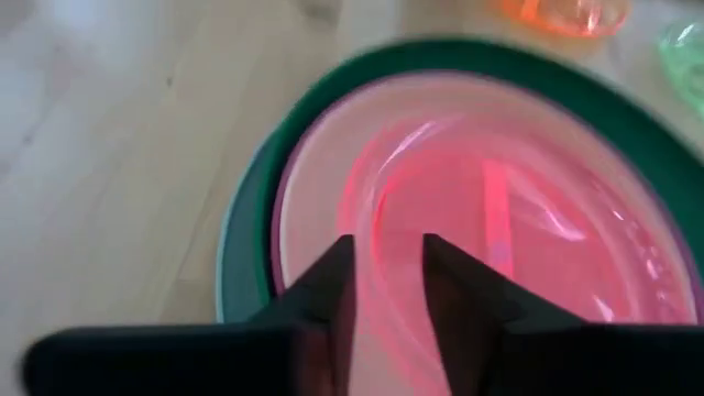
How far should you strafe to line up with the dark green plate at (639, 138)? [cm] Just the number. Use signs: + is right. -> 13.6
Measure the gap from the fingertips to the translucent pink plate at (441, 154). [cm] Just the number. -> 7.7
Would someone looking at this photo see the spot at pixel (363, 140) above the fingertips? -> yes
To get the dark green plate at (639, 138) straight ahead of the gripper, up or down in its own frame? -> up
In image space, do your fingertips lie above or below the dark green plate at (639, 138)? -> below
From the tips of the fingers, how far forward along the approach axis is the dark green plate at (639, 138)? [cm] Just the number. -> 8.3
